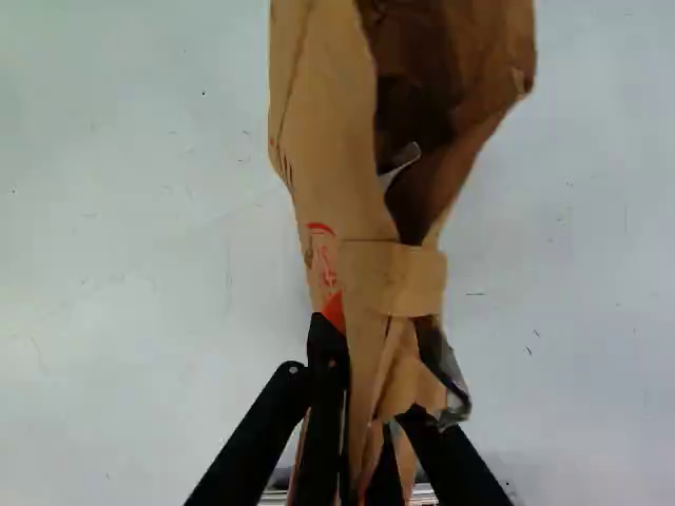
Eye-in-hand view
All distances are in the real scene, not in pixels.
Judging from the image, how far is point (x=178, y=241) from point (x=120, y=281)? 5.3 in.
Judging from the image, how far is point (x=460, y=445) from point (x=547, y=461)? 27.6 in.
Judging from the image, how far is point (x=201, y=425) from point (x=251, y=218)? 17.4 in.
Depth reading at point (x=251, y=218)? 15.9 in.
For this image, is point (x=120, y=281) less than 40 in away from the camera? Yes.
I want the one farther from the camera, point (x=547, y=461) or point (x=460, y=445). Point (x=547, y=461).
